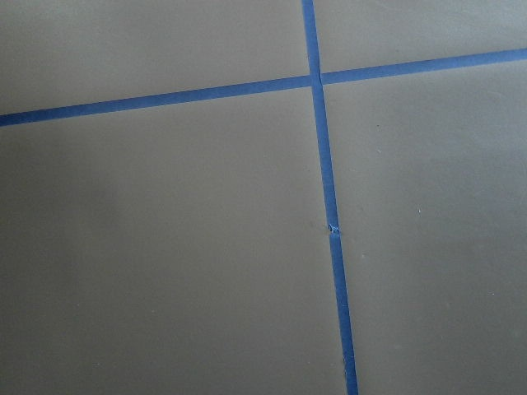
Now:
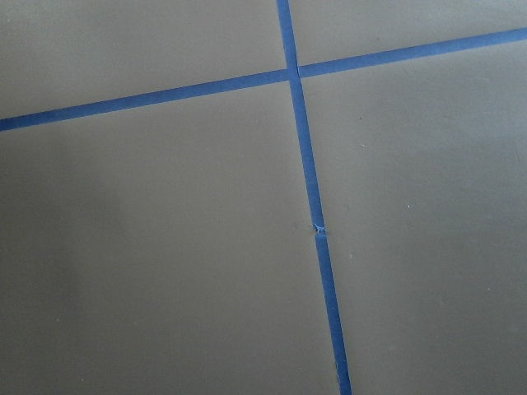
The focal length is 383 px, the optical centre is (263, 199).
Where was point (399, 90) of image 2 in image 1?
[416, 101]
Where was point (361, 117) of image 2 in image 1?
[378, 124]
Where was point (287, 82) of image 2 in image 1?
[309, 88]
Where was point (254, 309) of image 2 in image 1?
[267, 303]
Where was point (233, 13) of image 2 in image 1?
[261, 20]
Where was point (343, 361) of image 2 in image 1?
[351, 358]
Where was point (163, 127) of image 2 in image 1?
[189, 125]
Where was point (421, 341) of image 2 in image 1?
[426, 341]
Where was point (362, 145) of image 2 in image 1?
[378, 151]
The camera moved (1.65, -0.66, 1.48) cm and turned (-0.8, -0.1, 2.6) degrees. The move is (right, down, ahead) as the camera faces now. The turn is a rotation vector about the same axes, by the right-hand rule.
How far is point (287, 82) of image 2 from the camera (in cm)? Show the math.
In image 1: (309, 88)
Lens distortion: small
Corrected for the turn = (309, 88) rotated by (0.8, 0.1, -2.6) degrees = (305, 80)
Disparity in x = 305 − 287 = 18 px
Pixels from centre = 305 − 263 = 42 px
Depth = (focal length × move right − pixels from centre × move ahead) ÷ disparity = (383 × 1.65 − 42 × 1.48) ÷ 18 = (631.95 − 62.16) ÷ 18 = 569.79 ÷ 18 = 31.7 cm
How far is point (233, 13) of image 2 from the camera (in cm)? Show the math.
In image 1: (261, 20)
Lens distortion: small
Corrected for the turn = (261, 20) rotated by (0.8, 0.1, -2.6) degrees = (253, 14)
Disparity in x = 253 − 233 = 20 px
Pixels from centre = 253 − 263 = -10 px
Depth = (focal length × move right − pixels from centre × move ahead) ÷ disparity = (383 × 1.65 − (-10) × 1.48) ÷ 20 = (631.95 − (-14.8)) ÷ 20 = 646.75 ÷ 20 = 32.3 cm
